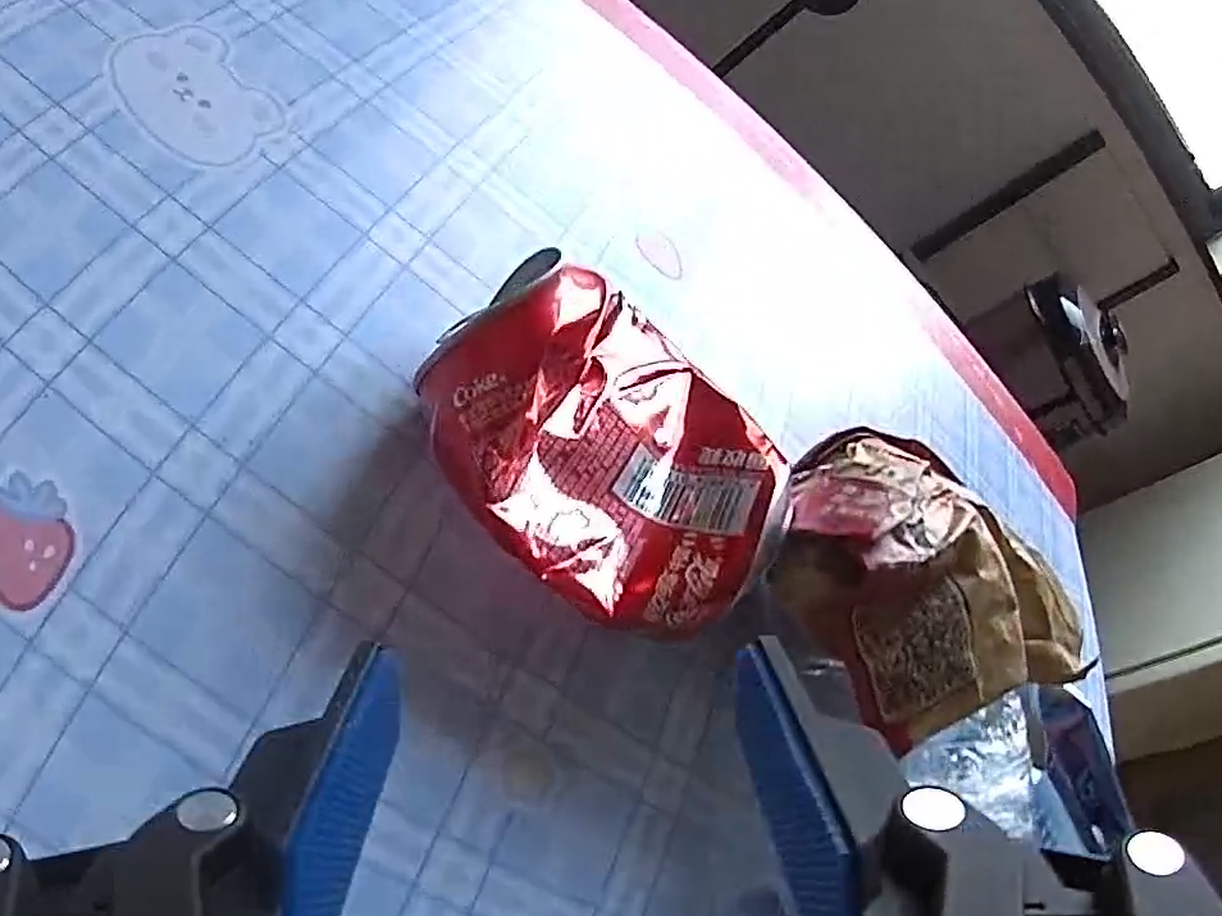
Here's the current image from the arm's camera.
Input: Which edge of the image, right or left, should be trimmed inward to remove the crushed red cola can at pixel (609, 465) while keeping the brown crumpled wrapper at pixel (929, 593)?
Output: Left.
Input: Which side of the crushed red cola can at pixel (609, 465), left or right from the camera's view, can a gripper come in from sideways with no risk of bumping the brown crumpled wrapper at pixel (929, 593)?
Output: Left.
